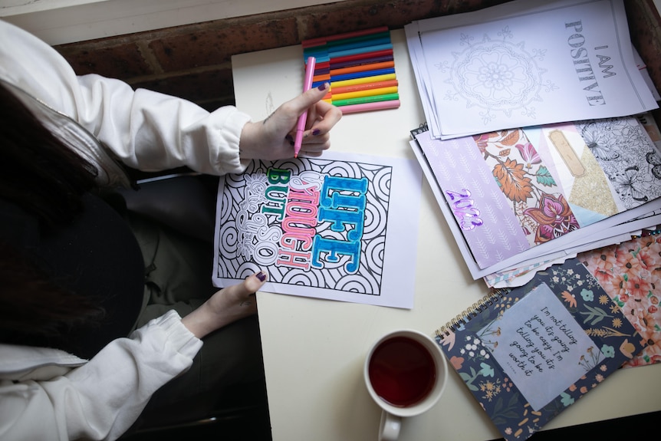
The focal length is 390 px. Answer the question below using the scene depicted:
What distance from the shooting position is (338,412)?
58cm

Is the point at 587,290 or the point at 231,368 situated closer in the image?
the point at 587,290

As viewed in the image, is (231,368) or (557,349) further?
(231,368)

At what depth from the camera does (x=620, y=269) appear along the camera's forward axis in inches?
24.6

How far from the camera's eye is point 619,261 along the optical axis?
629 millimetres

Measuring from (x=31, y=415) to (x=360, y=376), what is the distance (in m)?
0.43

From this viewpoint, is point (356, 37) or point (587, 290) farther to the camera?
point (356, 37)

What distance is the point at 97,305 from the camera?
585mm

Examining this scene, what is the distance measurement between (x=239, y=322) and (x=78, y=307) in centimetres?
29

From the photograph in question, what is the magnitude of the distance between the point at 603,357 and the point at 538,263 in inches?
6.4

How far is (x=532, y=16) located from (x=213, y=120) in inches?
23.5

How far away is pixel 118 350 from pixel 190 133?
1.15 feet

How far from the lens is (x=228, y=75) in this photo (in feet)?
2.88

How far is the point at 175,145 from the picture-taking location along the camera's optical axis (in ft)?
2.17

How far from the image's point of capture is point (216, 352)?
2.38ft

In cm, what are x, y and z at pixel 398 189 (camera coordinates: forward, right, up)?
(67, 11, 5)

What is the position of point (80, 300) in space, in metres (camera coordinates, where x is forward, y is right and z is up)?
(0.52, -0.33, -0.11)

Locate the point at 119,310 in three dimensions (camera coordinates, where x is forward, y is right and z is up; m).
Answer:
(0.66, -0.35, -0.15)

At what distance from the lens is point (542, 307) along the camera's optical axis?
24.2 inches

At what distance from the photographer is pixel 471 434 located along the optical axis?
584mm

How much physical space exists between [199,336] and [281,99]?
44cm
